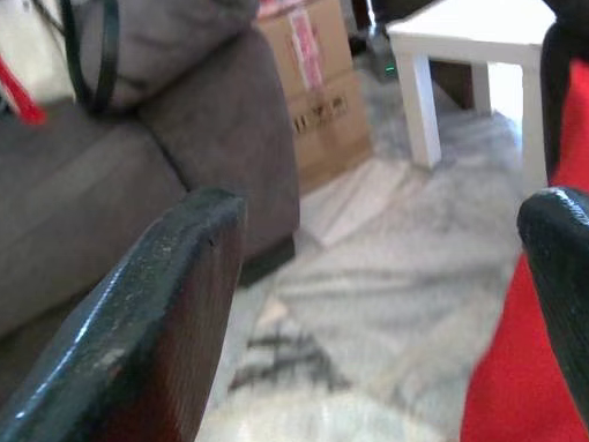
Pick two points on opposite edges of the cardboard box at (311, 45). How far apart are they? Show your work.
Actual size ~ 17.2 cm
Edges: (297, 8), (326, 83)
Size in the image = sqrt((326 - 297)**2 + (83 - 8)**2) = 80 px
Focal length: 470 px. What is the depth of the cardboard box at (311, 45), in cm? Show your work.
Distance from the camera = focal length * actual size / size in the image = 470 * 17.2 / 80 = 101.0 cm
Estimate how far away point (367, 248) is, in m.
0.942
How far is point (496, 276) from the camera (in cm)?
82.4
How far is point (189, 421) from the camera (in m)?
0.070
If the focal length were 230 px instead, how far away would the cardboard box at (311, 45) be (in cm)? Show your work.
Distance from the camera = focal length * actual size / size in the image = 230 * 17.2 / 80 = 49.5 cm
